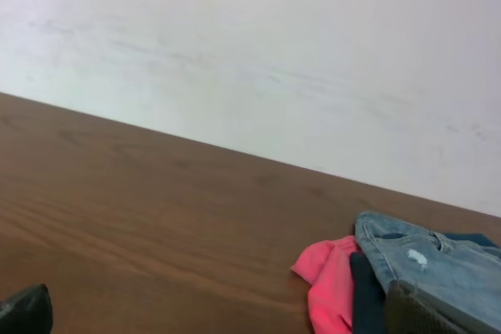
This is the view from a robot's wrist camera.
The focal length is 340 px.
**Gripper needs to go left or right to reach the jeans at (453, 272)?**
right

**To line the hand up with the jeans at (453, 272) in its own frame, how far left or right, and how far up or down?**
239 mm right, 148 mm down

